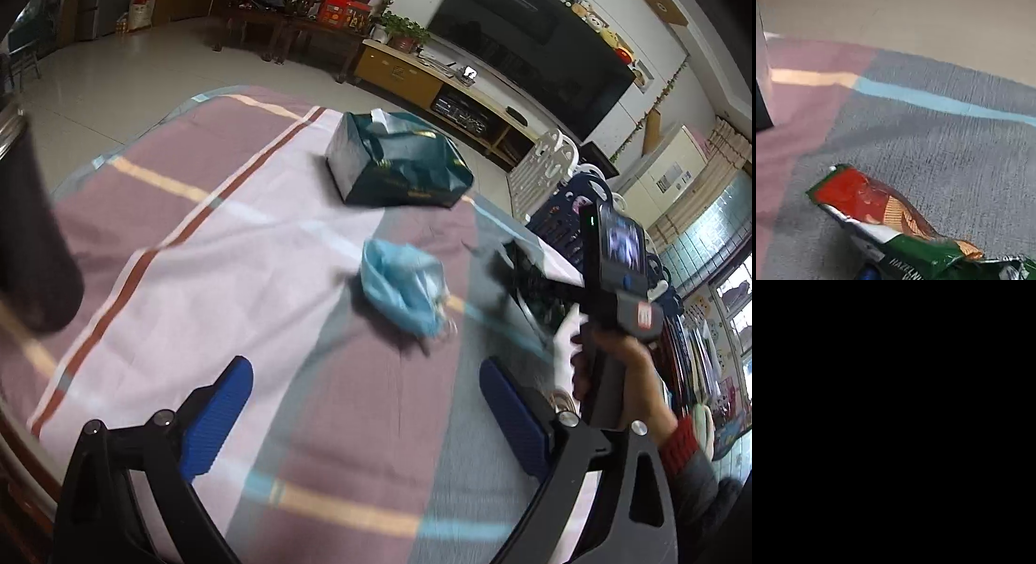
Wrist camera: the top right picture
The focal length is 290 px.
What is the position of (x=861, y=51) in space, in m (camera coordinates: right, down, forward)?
(-0.034, -0.077, 0.247)

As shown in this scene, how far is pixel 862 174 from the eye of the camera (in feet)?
0.388

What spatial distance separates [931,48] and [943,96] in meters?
0.953

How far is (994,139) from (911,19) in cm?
119.1

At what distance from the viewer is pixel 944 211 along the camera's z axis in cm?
15.6

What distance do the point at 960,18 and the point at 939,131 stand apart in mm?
1241

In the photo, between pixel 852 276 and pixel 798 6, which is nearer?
pixel 852 276

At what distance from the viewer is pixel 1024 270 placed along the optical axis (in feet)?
0.332

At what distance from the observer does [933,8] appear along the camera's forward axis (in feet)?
4.323

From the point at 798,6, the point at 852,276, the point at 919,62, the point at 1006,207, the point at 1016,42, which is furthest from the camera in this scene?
the point at 798,6

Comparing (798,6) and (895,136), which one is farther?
(798,6)

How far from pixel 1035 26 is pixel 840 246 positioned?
58.91 inches

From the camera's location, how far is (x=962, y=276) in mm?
105

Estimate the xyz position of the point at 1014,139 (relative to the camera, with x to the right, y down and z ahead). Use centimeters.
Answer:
(8.0, -0.2, 18.9)

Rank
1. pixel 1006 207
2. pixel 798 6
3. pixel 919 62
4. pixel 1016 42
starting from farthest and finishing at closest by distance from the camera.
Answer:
1. pixel 798 6
2. pixel 1016 42
3. pixel 919 62
4. pixel 1006 207

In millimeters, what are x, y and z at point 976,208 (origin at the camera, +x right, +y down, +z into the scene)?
(45, 39, 157)

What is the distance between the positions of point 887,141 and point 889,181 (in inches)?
1.15

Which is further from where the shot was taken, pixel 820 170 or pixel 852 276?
pixel 820 170

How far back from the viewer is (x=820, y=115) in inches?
7.77

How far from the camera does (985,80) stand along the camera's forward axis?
22.7cm

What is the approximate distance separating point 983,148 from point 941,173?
35mm

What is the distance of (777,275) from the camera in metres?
0.134

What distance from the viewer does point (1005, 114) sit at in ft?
0.669
